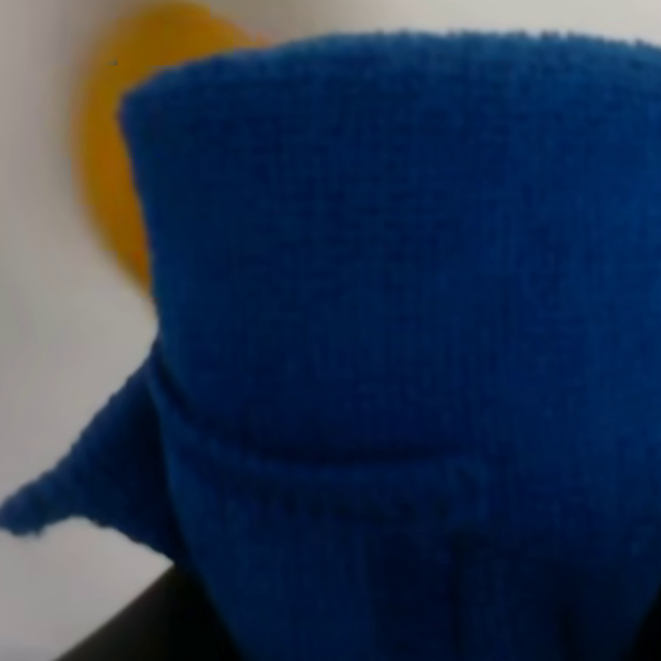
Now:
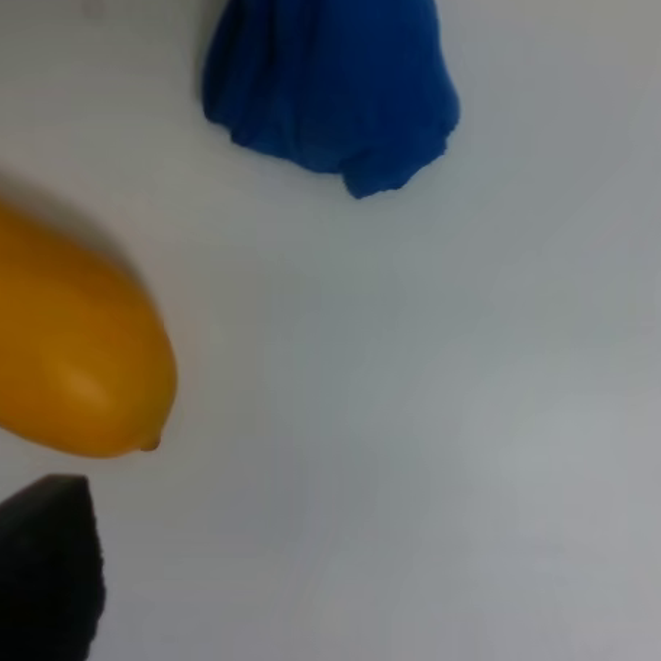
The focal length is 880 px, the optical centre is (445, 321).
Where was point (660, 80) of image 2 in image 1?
out of view
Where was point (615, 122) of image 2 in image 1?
out of view
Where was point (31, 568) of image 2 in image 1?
on the gripper
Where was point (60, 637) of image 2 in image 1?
on the gripper
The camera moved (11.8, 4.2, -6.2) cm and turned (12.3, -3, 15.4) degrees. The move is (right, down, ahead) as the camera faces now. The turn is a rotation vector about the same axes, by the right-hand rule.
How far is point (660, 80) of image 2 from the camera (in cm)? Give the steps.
In image 1: out of view, so can't triangulate
Estimated depth: about 34.6 cm
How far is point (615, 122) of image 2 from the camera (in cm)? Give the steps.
In image 1: out of view, so can't triangulate
Estimated depth: about 34.6 cm
